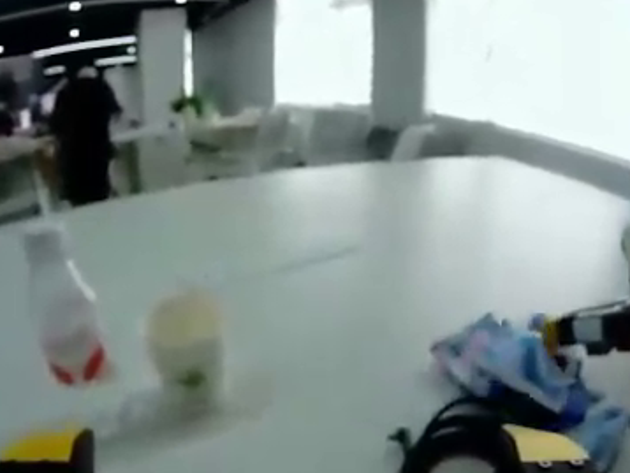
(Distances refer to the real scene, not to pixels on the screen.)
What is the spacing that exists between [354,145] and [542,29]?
1624 mm

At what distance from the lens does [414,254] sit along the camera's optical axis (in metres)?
0.602

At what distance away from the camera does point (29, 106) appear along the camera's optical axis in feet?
7.582

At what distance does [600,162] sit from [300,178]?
6.302ft

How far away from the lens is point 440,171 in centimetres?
133.1

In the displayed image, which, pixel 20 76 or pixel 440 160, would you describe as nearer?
pixel 440 160

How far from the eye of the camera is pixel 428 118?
2.819m

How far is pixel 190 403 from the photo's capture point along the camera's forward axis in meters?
0.272

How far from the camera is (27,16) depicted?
3.122 meters

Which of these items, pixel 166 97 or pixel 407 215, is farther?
pixel 166 97

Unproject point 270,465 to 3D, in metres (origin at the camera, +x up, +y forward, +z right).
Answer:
(-0.165, 0.234, -0.031)

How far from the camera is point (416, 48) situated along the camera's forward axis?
2.708m

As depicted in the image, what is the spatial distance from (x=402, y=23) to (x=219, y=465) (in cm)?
330.1

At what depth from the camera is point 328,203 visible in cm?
86.1

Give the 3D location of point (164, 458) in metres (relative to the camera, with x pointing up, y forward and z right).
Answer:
(-0.165, 0.228, -0.112)

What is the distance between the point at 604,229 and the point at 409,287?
0.781 m

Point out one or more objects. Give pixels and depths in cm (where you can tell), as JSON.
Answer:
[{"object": "pale cup", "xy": [187, 340], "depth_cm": 26.4}, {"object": "coiled black cable", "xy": [461, 470]}, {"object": "red label", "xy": [92, 364], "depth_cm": 21.5}]

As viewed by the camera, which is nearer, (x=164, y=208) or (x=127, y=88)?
(x=164, y=208)
